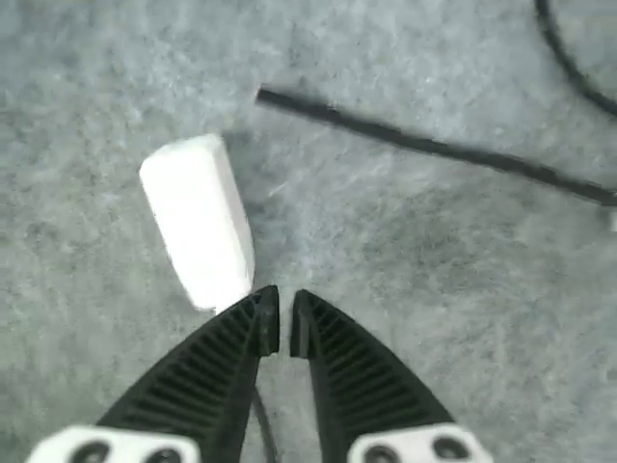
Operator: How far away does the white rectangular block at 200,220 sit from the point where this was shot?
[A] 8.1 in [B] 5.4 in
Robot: B
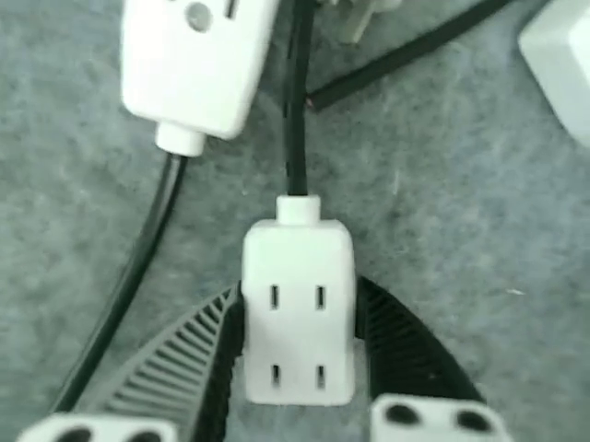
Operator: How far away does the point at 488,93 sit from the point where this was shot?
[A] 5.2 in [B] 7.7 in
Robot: A
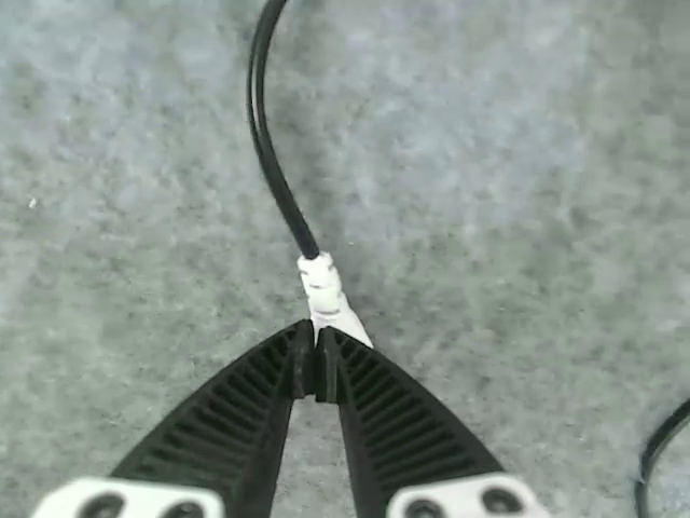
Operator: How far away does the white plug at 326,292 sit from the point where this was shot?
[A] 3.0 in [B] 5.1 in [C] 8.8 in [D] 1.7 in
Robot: B
